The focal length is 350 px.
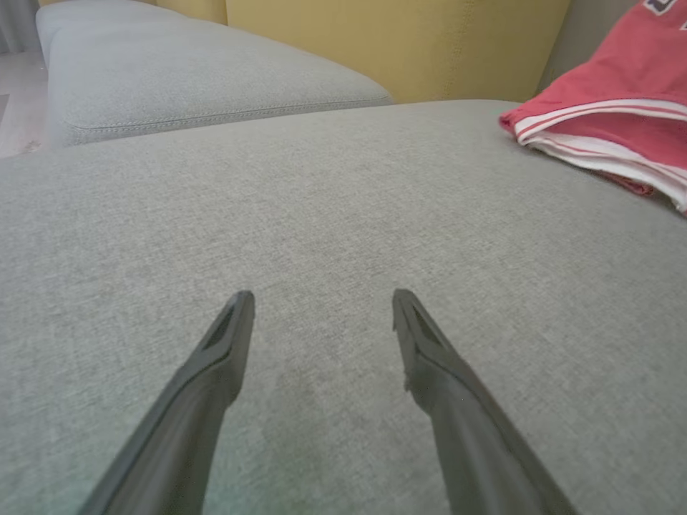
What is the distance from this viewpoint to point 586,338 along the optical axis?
140 millimetres

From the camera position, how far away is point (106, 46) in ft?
2.161

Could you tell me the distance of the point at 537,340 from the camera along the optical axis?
13.6 centimetres

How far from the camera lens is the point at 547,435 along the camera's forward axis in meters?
0.106

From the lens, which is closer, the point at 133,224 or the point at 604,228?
the point at 133,224

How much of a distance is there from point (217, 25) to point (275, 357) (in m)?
1.225

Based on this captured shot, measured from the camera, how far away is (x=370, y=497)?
0.291 feet

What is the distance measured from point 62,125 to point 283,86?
30.8cm

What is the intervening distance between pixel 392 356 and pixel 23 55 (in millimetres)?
3377

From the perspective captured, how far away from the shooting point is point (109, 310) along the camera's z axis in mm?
119

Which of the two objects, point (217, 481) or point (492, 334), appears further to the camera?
point (492, 334)

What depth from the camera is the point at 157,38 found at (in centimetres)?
69.9

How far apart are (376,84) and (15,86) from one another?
206.3 cm

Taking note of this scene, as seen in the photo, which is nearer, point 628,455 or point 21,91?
point 628,455

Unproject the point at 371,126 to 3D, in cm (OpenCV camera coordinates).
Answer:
(2.4, -11.6, 31.7)

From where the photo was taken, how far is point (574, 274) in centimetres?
17.2

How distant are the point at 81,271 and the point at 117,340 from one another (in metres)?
0.043

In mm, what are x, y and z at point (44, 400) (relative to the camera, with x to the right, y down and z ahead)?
(-87, 41, 92)

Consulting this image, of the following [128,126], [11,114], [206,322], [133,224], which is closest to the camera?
[206,322]

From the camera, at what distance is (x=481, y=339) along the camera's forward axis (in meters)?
0.133

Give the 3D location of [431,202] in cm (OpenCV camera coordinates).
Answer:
(5.1, -3.2, 20.9)

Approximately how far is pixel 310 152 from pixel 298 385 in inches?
7.14

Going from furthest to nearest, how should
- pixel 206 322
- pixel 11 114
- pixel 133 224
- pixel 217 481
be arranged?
pixel 11 114, pixel 133 224, pixel 206 322, pixel 217 481
